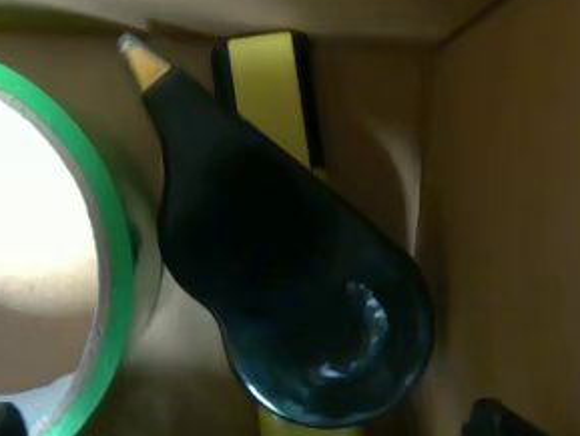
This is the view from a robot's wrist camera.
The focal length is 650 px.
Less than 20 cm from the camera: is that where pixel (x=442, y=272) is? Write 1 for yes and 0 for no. 1
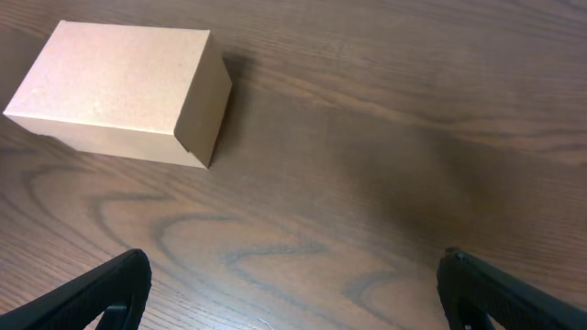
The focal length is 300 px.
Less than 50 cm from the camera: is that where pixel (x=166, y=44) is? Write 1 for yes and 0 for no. 1
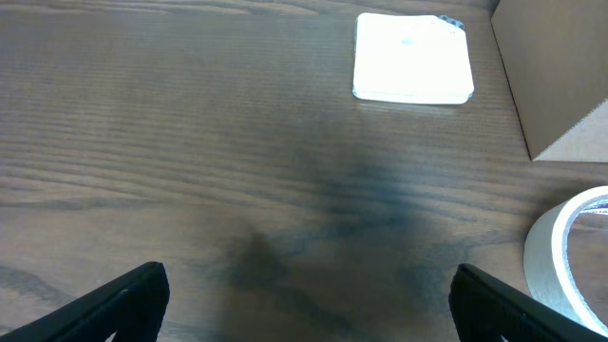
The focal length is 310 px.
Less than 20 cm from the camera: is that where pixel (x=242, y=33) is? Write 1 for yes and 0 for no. 0
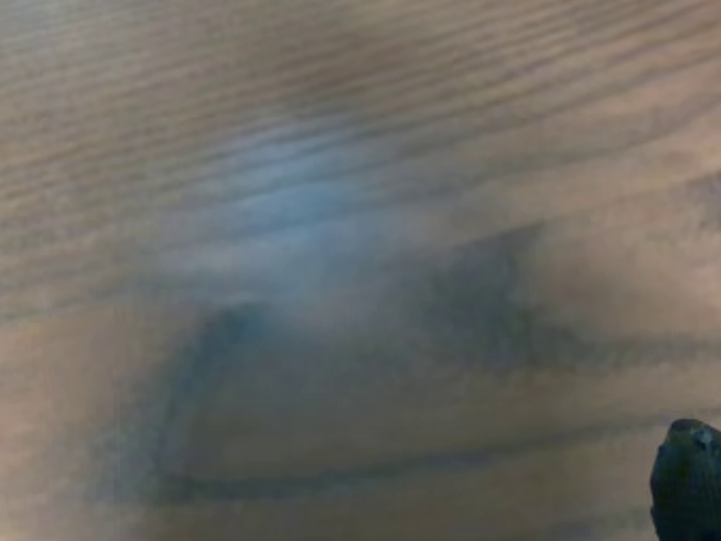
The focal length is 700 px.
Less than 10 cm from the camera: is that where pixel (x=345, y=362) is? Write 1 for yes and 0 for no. 0
